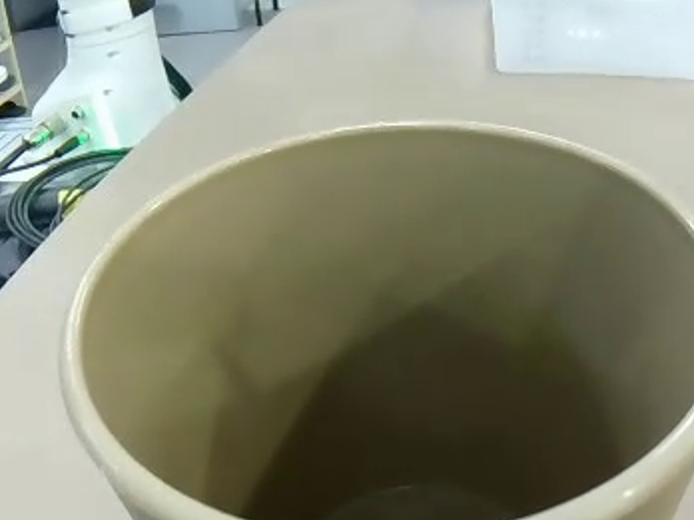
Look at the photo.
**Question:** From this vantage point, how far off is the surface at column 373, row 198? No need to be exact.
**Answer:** 5 in

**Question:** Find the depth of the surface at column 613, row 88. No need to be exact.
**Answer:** 22 in

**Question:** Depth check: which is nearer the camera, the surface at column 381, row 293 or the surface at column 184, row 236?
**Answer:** the surface at column 184, row 236

